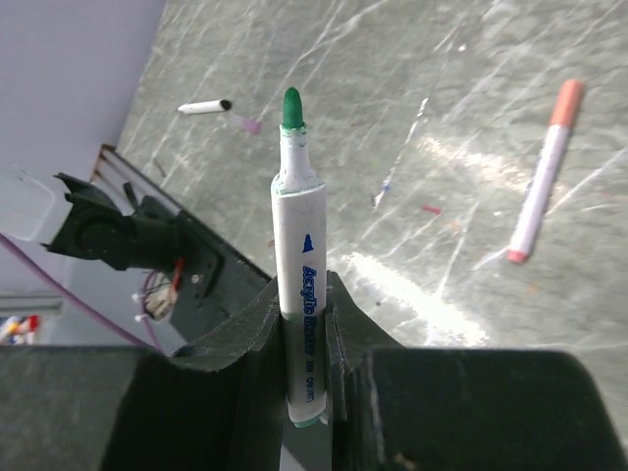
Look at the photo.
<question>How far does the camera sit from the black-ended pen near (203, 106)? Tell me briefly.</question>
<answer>I'd say 19.3 inches.</answer>
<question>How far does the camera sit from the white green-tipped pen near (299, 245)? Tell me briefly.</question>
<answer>The depth is 3.7 inches.</answer>
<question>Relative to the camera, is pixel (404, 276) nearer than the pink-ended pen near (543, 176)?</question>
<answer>No.</answer>
